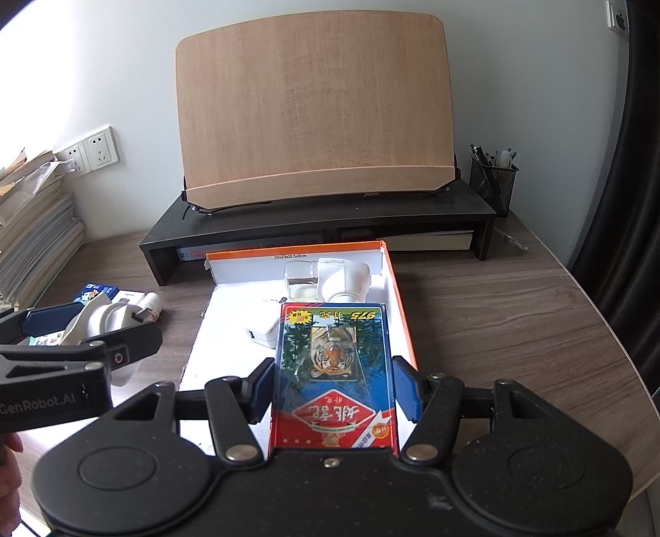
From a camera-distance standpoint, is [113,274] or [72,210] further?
[72,210]

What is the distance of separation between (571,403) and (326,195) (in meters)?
0.383

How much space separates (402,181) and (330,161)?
0.100 metres

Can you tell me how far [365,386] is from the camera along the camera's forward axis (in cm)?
12.6

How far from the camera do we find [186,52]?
305 millimetres

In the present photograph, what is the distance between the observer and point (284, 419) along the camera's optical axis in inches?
4.59

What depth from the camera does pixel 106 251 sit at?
522 mm

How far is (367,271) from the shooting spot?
32.9 cm

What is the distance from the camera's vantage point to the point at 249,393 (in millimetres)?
98

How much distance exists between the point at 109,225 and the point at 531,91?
0.948 metres

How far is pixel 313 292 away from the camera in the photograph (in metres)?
0.336

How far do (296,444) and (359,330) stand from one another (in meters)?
0.060

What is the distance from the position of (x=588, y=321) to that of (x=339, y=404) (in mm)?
373

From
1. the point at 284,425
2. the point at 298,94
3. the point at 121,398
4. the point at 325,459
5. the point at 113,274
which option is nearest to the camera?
the point at 325,459

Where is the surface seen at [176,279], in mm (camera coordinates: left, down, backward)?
(233, -15, -424)

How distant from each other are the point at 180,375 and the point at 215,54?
0.417 metres

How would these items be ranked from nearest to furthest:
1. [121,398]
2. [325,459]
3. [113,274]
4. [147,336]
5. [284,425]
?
[325,459] → [284,425] → [147,336] → [121,398] → [113,274]

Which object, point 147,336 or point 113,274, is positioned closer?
point 147,336

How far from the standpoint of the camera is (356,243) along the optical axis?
365 millimetres

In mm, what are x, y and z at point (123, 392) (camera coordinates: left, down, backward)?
(228, 113, -269)

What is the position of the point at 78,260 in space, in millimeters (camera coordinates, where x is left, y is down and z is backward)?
(569, -66, -517)

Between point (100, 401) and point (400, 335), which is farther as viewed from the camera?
point (400, 335)

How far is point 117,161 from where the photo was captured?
1.565 feet
